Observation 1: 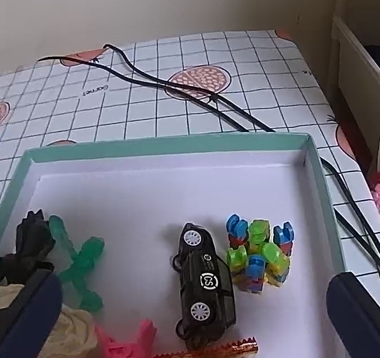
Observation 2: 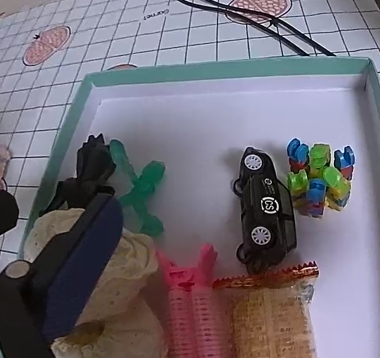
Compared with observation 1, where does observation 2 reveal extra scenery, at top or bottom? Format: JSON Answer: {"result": "bottom"}
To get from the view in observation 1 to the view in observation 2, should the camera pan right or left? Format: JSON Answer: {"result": "left"}
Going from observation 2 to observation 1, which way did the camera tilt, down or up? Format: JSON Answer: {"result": "up"}
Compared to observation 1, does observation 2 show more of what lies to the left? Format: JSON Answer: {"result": "yes"}
